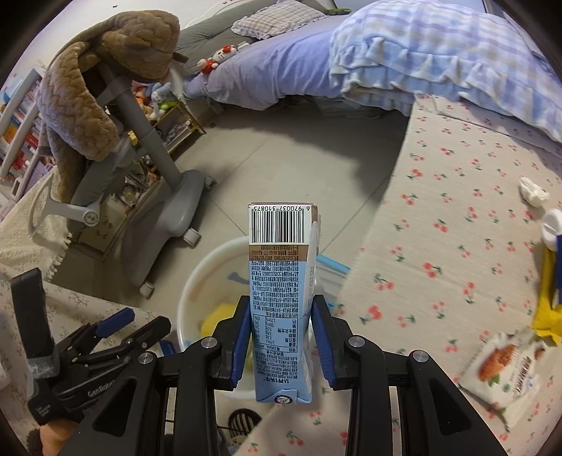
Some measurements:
Prompt: the camera and the light blue milk carton seen at (281, 287) more than 20 cm apart?
Response: nope

Prompt: the camera and the cherry-print table seen at (438, 218) more than 8 cm apart?
Response: yep

Prompt: the camera and pixel (392, 349) more than 20 cm apart?
Response: nope

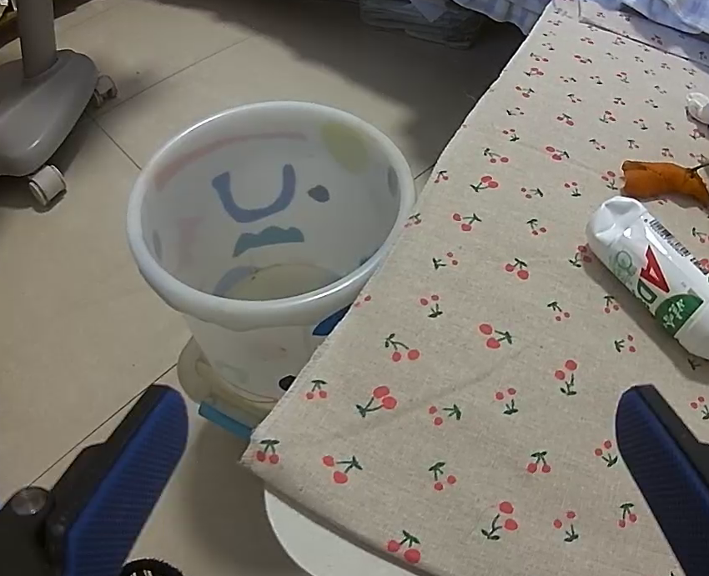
Prompt: the camera and pixel (638, 181) more than 13 cm apart?
Response: yep

Prompt: the camera and pixel (475, 143) more than 15 cm apart?
Response: yep

Prompt: the camera and pixel (446, 565) more than 30 cm apart?
Response: nope

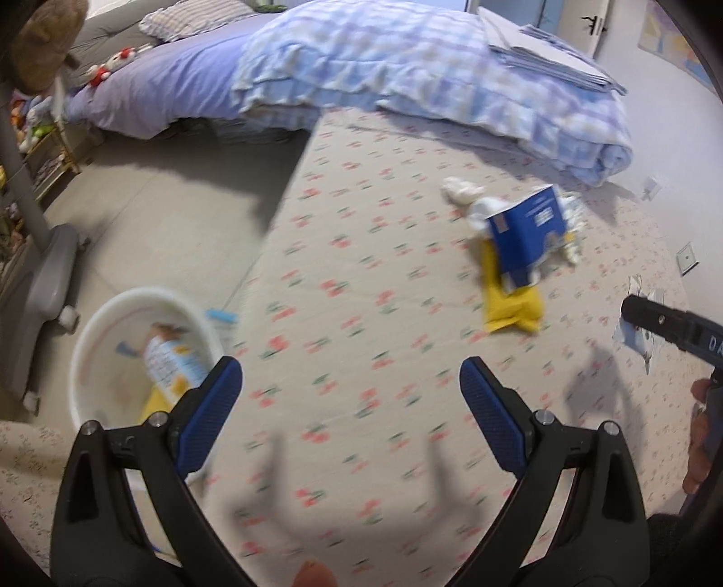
Prompt: the camera and pixel (406, 500) more than 8.2 cm apart?
Response: yep

Prompt: the camera and the folded blue checked quilt seen at (407, 63) more than 50 cm apart?
Response: nope

Prompt: the camera and the white tissue seen at (459, 189) more than 20 cm apart?
Response: yep

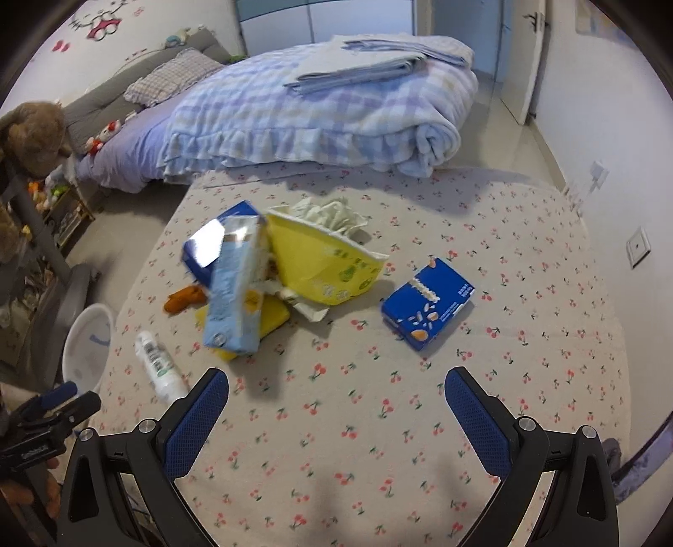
Prompt: the camera and the small blue box seen at (427, 309) more than 43 cm apart?
Response: nope

Prompt: the camera and the light blue carton seen at (236, 294) more than 30 cm apart?
Response: nope

Prompt: the camera and pixel (518, 150) more than 200 cm apart?
Response: nope

